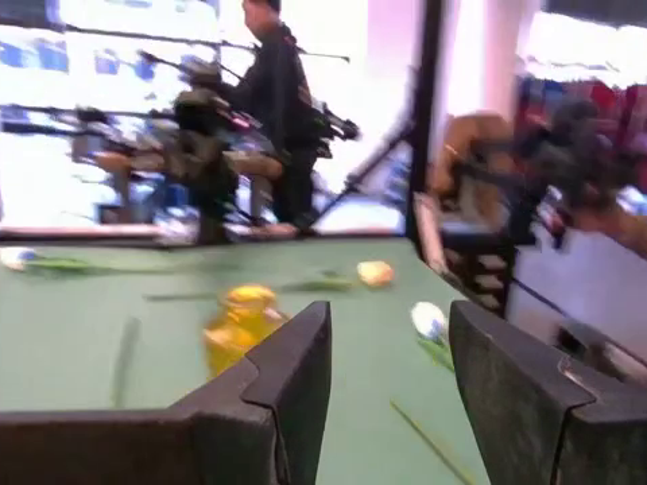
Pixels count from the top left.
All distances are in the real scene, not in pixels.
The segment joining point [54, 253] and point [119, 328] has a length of 28.7cm.
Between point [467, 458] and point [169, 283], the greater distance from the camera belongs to point [169, 283].
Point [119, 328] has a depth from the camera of 49.4cm.
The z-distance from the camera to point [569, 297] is 283.1cm.
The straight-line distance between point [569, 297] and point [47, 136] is 404.2cm.
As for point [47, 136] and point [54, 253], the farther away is point [47, 136].
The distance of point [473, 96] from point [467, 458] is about 407.0cm.
